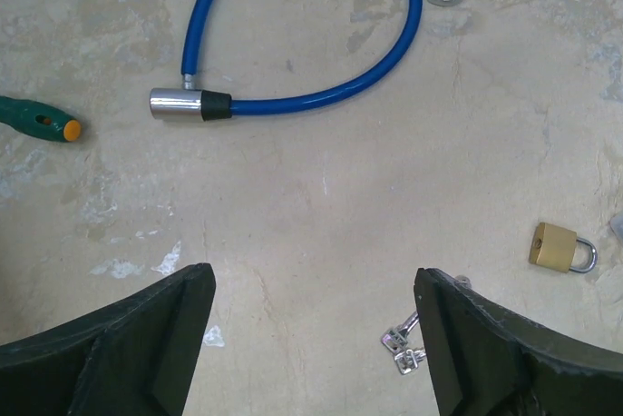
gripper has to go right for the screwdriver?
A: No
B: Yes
A

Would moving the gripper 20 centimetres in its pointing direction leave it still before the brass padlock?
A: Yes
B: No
B

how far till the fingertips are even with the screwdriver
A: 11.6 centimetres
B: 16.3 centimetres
B

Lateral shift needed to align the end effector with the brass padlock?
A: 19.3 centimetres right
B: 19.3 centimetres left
A

